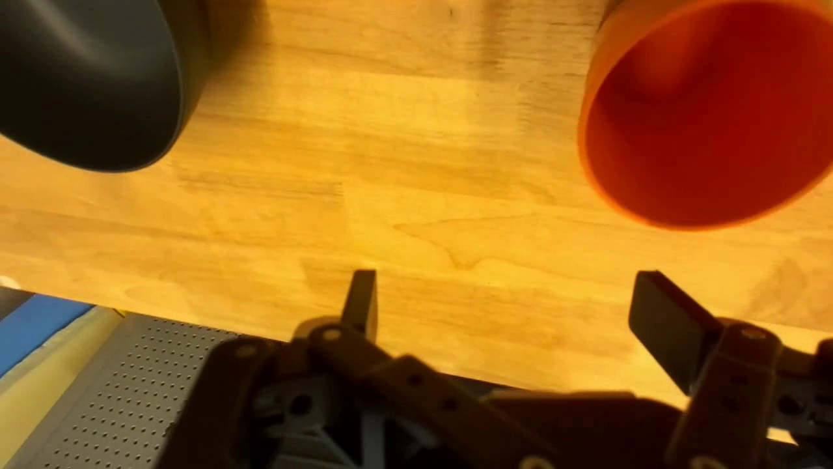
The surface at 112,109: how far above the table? Roughly 1.0 in
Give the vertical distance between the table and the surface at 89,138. Roughly 2.0 in
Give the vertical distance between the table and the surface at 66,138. Roughly 2.1 in
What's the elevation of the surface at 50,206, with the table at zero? Roughly 0.0 in
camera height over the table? Roughly 9.2 in
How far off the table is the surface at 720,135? Roughly 1.5 in
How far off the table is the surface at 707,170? Roughly 2.1 in
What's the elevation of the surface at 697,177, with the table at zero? Roughly 2.2 in
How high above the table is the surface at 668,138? Roughly 1.2 in
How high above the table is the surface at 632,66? Roughly 0.0 in
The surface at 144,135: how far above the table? Roughly 1.8 in
